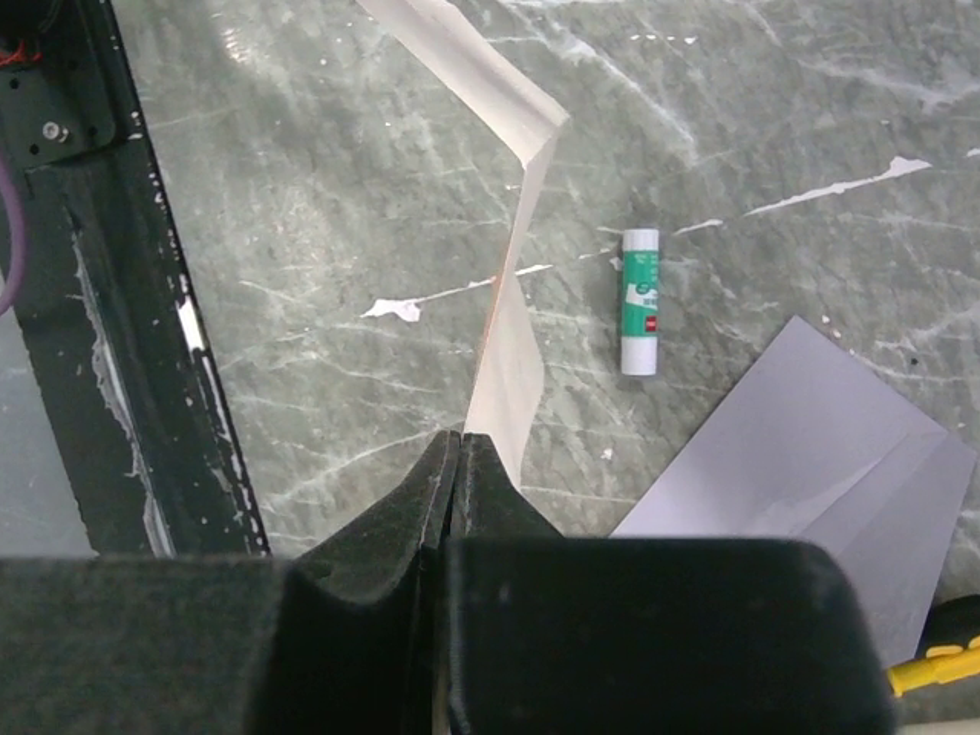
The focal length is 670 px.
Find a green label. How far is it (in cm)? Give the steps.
Position in the image: (637, 261)
Edge pixels: (639, 251), (639, 336)
Span in pixels = 336 - 251 = 85 px
Physical span ≈ 4.6 cm
Depth = focal length × physical span / span in pixels = 670 × 4.6 / 85 = 36.3 cm
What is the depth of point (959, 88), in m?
0.36
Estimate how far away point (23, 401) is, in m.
0.43
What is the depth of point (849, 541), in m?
0.38
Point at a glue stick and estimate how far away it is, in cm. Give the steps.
Position in the image: (637, 329)
Edge pixels: (638, 376), (641, 229)
Span in pixels = √((641 - 638)² + (376 - 229)²) = 147 px
Physical span ≈ 8.1 cm
Depth = focal length × physical span / span in pixels = 670 × 8.1 / 147 = 36.9 cm
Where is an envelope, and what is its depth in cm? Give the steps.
Position in the image: (818, 463)
Edge pixels: (703, 424), (949, 541)
Span in pixels = √((949 - 703)² + (541 - 424)²) = 272 px
Physical span ≈ 15.5 cm
Depth = focal length × physical span / span in pixels = 670 × 15.5 / 272 = 38.2 cm
